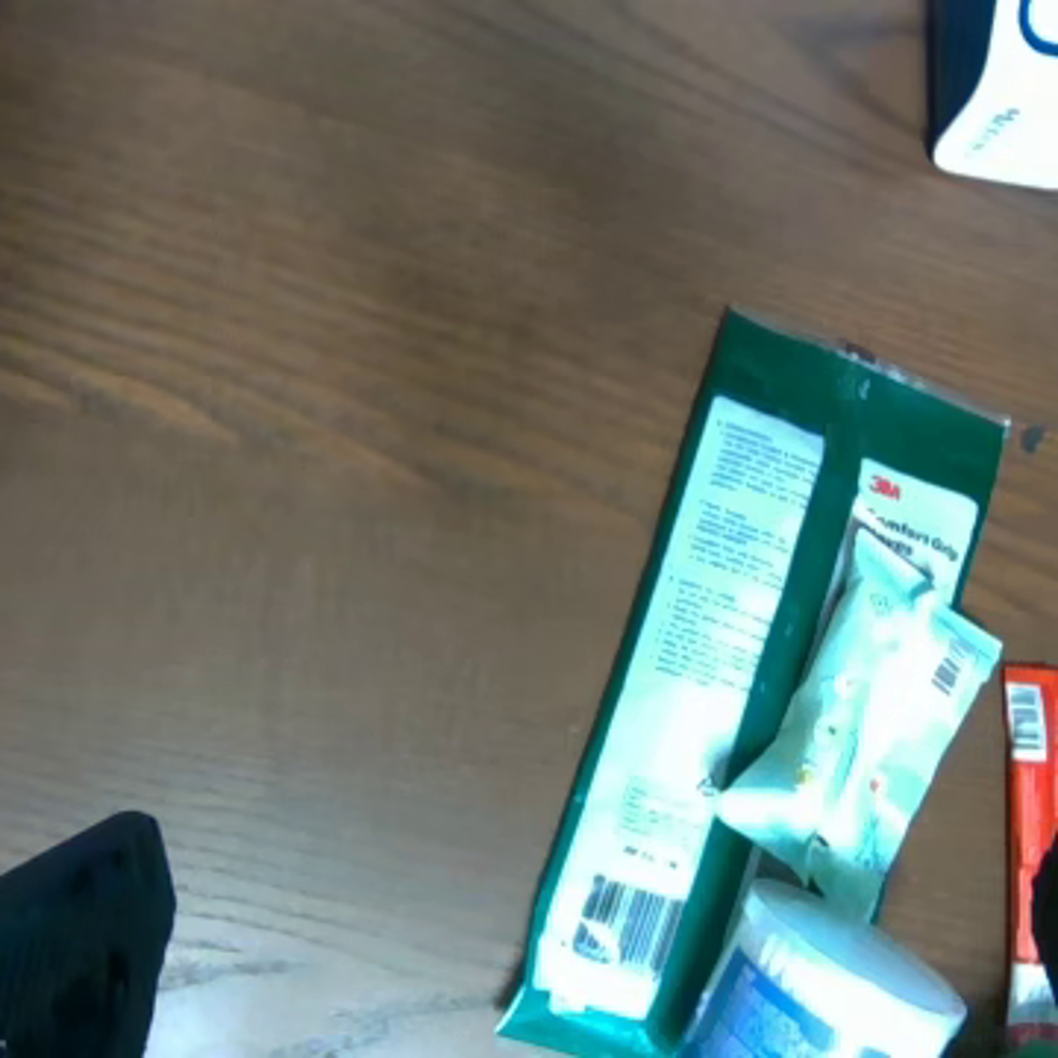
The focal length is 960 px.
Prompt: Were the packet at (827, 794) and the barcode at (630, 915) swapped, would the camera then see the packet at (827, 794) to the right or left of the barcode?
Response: left

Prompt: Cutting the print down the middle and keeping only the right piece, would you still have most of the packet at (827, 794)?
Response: yes

